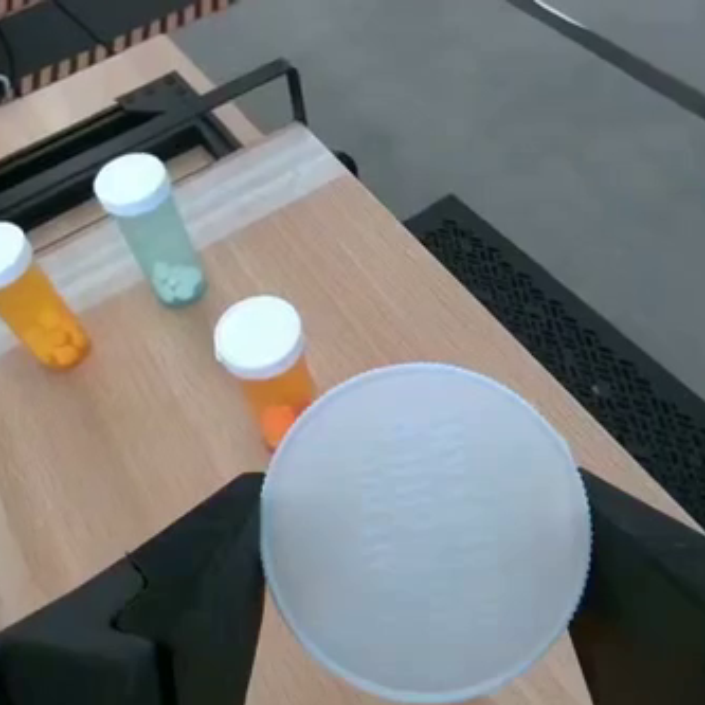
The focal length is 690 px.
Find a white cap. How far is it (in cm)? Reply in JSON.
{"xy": [259, 337], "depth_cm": 20.3}
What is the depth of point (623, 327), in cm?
147.7
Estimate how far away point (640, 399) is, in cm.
73.1
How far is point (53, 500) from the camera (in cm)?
25.0
